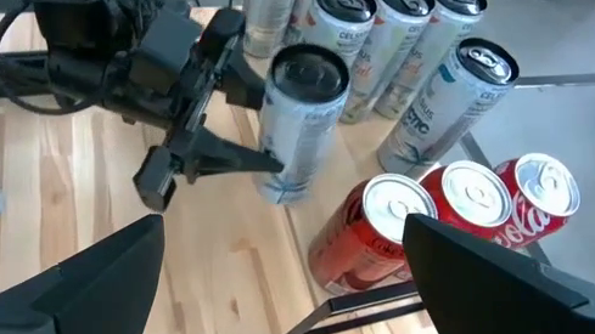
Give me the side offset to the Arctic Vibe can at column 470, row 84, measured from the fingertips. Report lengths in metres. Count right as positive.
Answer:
0.160
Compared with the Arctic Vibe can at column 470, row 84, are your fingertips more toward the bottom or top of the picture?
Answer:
Bottom
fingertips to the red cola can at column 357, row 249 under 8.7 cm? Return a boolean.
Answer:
False
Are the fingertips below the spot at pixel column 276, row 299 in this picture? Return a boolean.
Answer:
False
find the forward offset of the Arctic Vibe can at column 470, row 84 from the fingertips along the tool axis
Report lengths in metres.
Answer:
0.221
